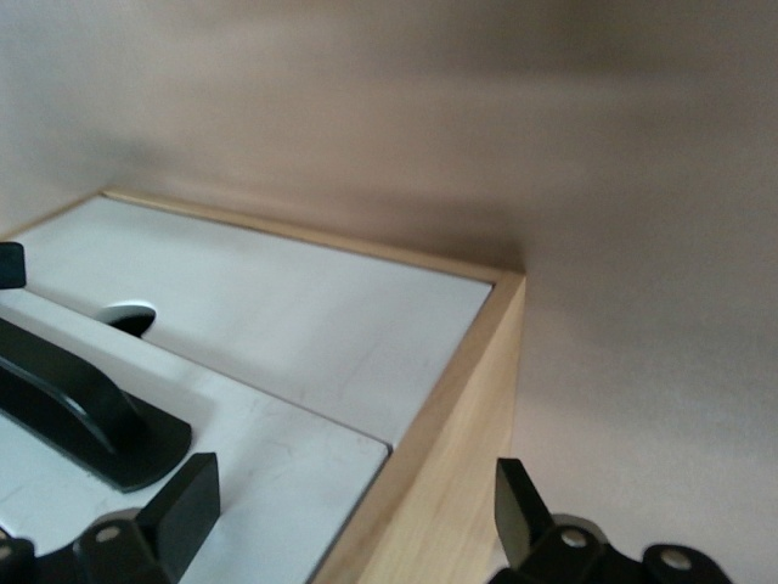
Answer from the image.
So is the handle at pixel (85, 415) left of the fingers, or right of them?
From what I can see, left.
